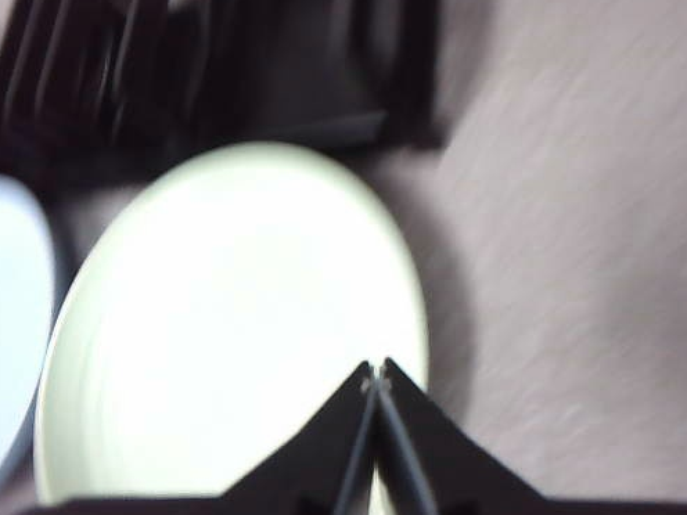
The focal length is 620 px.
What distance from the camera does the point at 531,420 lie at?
0.214 m

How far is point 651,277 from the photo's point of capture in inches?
8.16

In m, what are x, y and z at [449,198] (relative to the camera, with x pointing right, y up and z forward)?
(0.044, 0.024, 0.256)

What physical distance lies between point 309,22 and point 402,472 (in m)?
0.275

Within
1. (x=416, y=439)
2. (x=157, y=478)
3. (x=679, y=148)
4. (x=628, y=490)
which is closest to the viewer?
(x=416, y=439)

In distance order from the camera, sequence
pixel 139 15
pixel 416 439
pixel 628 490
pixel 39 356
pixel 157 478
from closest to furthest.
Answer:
pixel 416 439 < pixel 628 490 < pixel 139 15 < pixel 157 478 < pixel 39 356

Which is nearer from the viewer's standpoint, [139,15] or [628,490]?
[628,490]

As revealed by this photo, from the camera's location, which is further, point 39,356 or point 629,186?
point 39,356

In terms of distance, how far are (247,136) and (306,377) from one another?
0.123 m

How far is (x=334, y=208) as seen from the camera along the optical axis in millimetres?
264

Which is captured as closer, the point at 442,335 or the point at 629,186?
the point at 629,186

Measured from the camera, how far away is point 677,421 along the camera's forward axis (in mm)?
191

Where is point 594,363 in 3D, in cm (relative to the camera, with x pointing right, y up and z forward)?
(8.5, -3.6, 20.9)

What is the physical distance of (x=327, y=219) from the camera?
26.9 centimetres

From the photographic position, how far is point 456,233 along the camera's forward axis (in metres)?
0.250

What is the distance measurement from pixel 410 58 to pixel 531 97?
0.052 m

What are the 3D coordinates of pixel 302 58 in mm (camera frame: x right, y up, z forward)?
(-21, 101, 317)

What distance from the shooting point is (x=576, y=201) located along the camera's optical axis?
22.9cm

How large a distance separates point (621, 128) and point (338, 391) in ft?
0.562

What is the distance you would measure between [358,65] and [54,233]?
0.264 metres

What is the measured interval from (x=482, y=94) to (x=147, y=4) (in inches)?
5.84

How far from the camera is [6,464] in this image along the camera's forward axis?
0.309 meters

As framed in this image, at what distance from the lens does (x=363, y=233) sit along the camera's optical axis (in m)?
0.250
